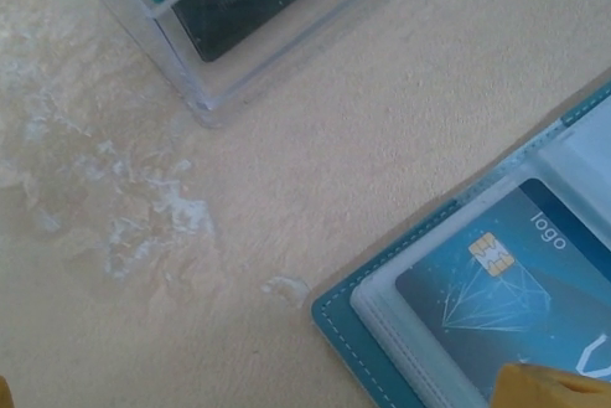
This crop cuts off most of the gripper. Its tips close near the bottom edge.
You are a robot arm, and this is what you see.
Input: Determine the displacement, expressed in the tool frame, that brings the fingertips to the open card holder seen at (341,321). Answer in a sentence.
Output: Shift 29 mm to the right, 24 mm down and 51 mm forward.
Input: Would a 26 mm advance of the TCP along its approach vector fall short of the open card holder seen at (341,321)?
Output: Yes.
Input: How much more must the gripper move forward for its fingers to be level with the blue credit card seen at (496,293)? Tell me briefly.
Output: Approx. 44 mm.
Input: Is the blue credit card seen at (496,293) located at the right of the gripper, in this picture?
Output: Yes.
